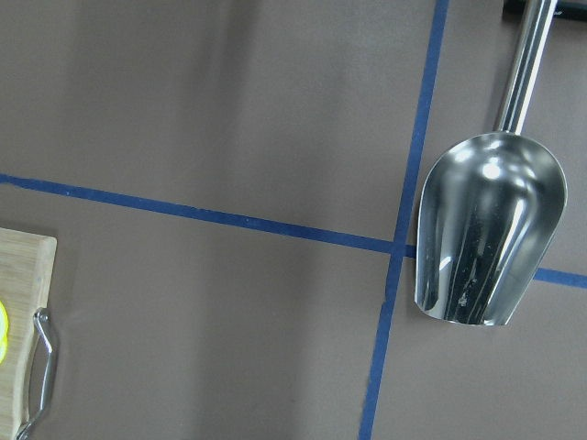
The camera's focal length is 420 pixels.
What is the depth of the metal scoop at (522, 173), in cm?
28.5
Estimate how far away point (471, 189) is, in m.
0.303
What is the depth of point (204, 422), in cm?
35.8
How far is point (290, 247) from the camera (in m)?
0.353
